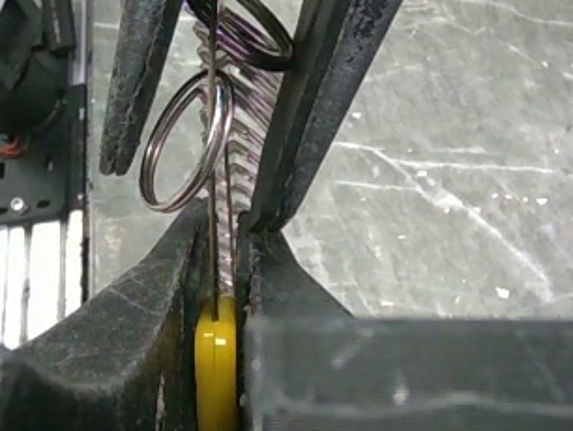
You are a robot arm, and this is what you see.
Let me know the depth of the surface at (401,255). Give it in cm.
I'd say 51.5 cm.
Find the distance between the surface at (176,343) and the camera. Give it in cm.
It's roughly 8.0 cm from the lens.
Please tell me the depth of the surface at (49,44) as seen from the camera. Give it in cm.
That's 60.2 cm.
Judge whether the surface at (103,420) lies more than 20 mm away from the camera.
yes
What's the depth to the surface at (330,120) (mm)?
It's about 106 mm away.
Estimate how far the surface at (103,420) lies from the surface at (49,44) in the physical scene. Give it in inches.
About 23.9 in.
